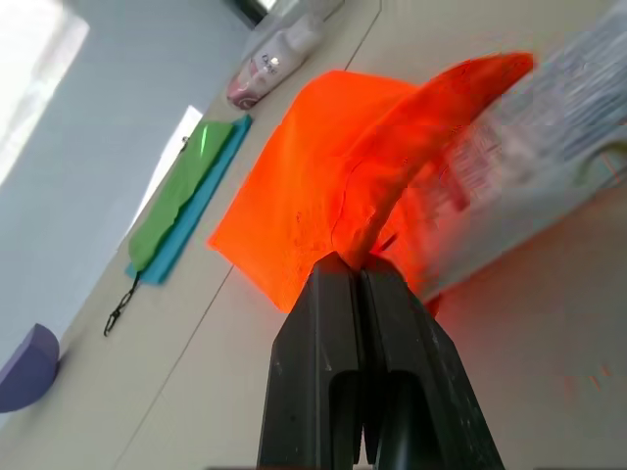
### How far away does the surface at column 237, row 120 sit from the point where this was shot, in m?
0.450

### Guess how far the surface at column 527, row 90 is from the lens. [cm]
10.3

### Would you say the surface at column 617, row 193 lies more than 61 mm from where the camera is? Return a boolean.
True

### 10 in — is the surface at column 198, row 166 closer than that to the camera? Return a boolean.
False

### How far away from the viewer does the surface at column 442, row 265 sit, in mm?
118

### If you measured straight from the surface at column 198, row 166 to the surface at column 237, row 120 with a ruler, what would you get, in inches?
2.9

